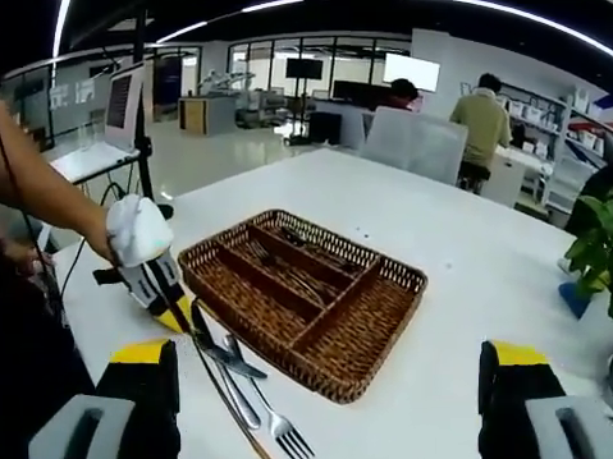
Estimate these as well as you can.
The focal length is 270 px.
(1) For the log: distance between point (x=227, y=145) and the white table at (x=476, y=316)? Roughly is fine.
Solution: Measured point to point, point (x=227, y=145) and the white table at (x=476, y=316) are 4611 millimeters apart.
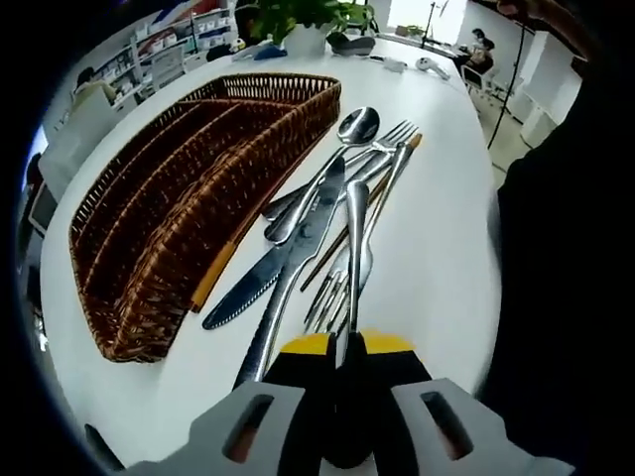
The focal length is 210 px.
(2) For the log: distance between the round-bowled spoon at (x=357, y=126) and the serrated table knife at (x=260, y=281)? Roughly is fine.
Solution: Measured point to point, the round-bowled spoon at (x=357, y=126) and the serrated table knife at (x=260, y=281) are 183 millimeters apart.
